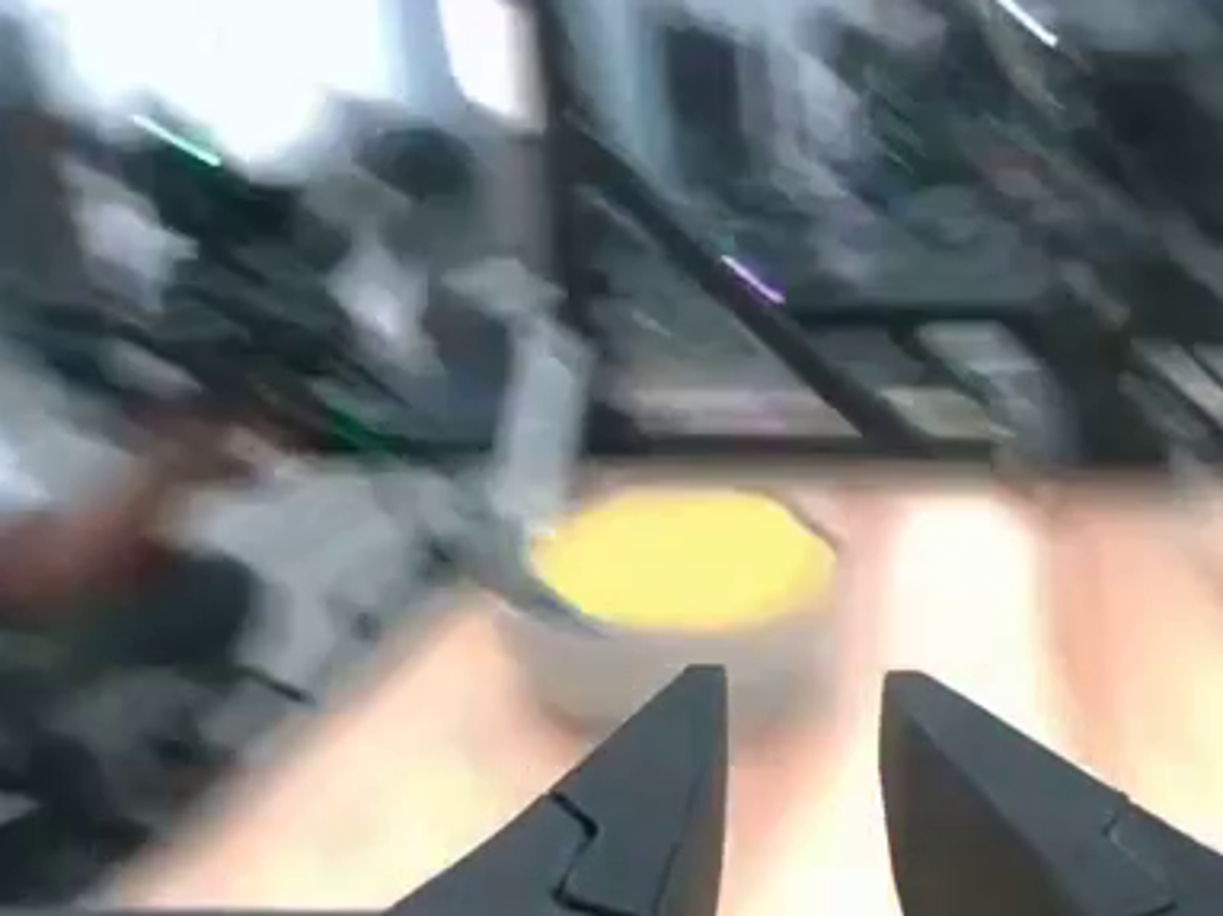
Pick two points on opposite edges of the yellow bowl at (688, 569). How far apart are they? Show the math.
Real size ≈ 11.9 cm
Edge pixels: (573, 609), (831, 609)
Size in pixels = 831 - 573 = 258 px
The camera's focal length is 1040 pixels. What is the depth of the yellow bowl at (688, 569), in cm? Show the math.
Depth = focal length · real size / size in pixels = 1040 · 11.9 / 258 = 48.0 cm
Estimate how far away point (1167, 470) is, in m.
0.670
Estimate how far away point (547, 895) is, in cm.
6.1
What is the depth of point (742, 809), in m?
0.393
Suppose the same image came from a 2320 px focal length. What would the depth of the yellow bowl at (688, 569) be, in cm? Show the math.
Depth = focal length · real size / size in pixels = 2320 · 11.9 / 258 = 107.0 cm
